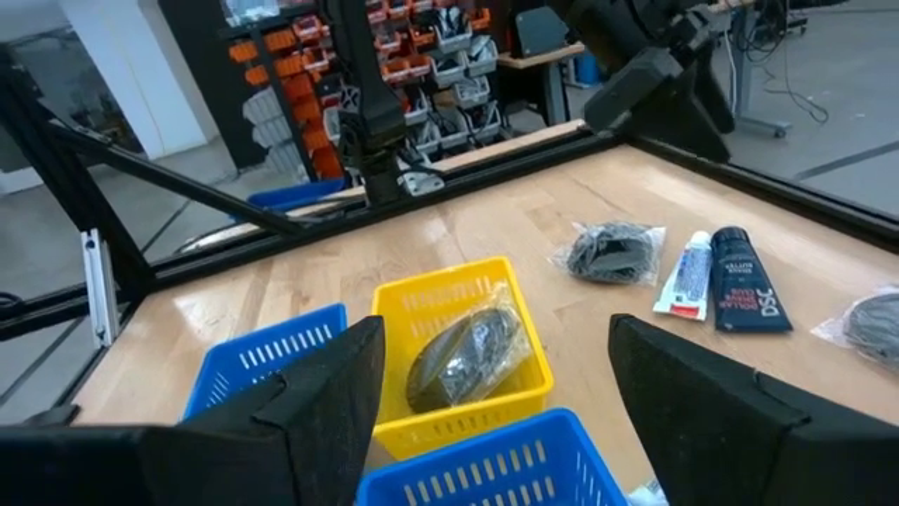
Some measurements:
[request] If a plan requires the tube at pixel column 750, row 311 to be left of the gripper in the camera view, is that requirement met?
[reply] No
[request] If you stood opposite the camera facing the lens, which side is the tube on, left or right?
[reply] Left
